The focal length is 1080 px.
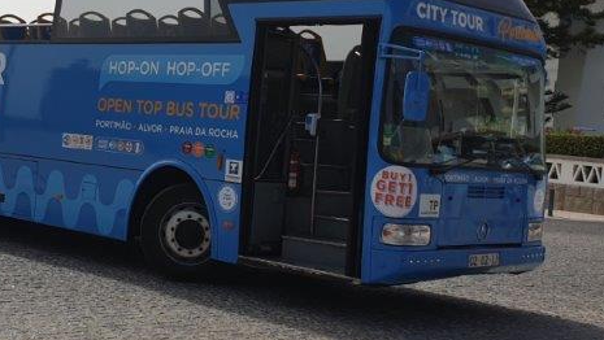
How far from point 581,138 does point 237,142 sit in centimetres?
1977

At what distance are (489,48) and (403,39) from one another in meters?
1.08

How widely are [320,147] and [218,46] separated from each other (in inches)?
50.0

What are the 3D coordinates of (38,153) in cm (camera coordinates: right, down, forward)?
(-275, -17, 1111)

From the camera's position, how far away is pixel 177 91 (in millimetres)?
9626

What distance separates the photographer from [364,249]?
826 cm

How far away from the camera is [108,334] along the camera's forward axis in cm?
732

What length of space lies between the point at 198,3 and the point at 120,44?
1.12 meters

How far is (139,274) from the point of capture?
10.3m

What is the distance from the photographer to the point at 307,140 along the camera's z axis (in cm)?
919

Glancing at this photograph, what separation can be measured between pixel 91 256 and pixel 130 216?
1.48 m

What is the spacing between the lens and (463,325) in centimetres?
920

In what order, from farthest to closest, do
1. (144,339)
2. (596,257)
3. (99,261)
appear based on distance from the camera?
(596,257) → (99,261) → (144,339)

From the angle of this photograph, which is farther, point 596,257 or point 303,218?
point 596,257

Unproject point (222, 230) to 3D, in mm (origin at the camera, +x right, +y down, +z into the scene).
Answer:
(-672, 511, 9159)

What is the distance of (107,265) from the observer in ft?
35.1

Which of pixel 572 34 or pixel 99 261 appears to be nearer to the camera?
pixel 99 261

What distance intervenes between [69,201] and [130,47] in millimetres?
1730

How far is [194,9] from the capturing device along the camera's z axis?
9.62 m

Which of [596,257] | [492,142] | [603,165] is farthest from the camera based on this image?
[603,165]

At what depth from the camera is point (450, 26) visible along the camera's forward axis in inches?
339

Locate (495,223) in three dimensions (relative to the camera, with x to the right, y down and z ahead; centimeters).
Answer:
(156, 43, 898)

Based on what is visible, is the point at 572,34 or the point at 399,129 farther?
the point at 572,34
